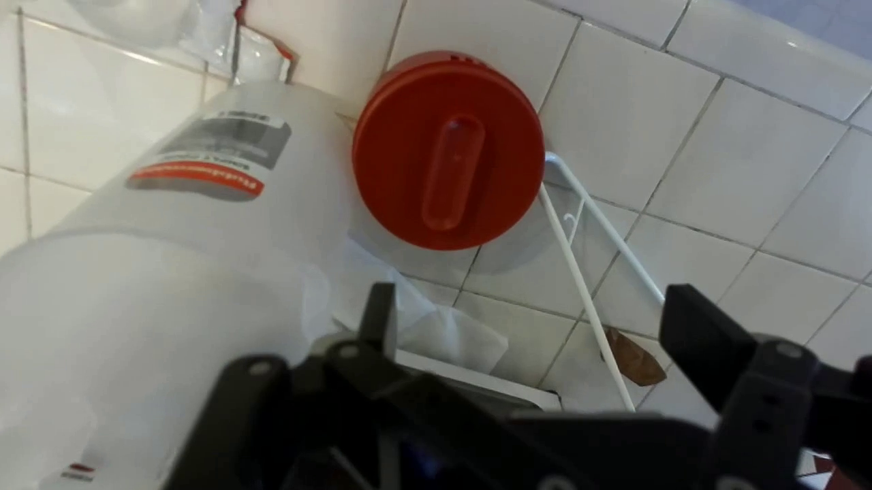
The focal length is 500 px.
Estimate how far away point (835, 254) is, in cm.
42.3
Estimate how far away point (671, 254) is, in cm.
41.7
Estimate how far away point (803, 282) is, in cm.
43.6
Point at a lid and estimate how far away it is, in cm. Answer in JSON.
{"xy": [449, 145], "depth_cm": 29.3}
